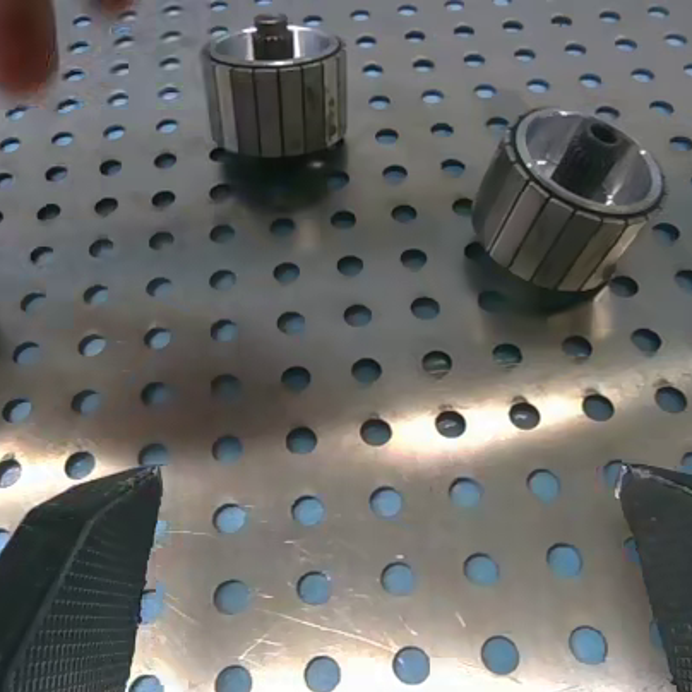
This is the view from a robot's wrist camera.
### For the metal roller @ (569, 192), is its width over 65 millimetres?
No

